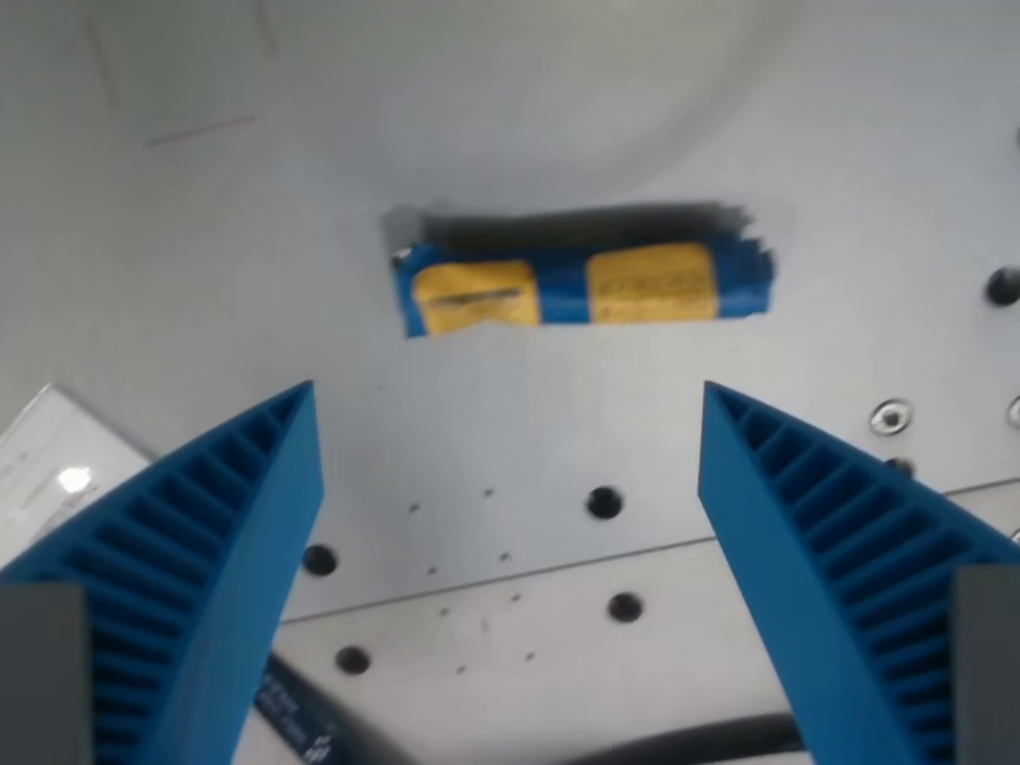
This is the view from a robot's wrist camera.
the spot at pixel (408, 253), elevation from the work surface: 0.8 inches
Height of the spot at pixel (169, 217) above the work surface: 0.0 inches
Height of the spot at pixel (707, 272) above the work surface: 1.3 inches
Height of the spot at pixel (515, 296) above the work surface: 1.3 inches
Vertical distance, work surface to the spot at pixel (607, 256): 1.0 inches
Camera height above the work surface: 15.8 inches
